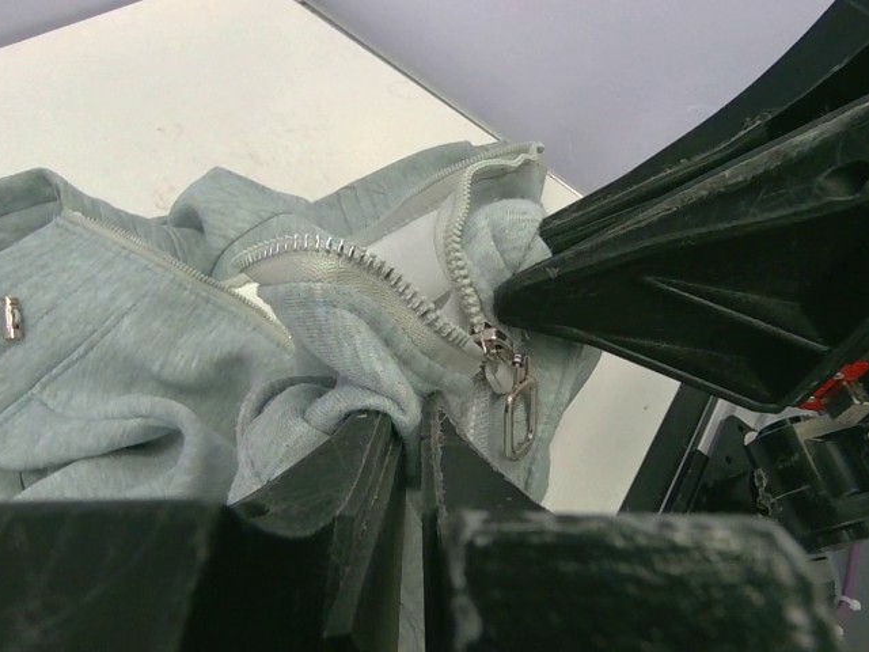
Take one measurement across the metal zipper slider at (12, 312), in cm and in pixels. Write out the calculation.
Real size ≈ 2.4 cm
Opposite edges: (12, 296), (12, 340)
Size in pixels = 340 - 296 = 44 px
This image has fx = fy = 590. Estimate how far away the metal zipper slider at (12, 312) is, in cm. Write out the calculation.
Distance from the camera = focal length · real size / size in pixels = 590 · 2.4 / 44 = 32.2 cm
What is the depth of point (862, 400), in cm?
14.6
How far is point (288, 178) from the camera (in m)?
0.56
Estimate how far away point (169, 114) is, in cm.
56.4
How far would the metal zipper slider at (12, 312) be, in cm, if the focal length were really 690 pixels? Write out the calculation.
Distance from the camera = focal length · real size / size in pixels = 690 · 2.4 / 44 = 37.6 cm
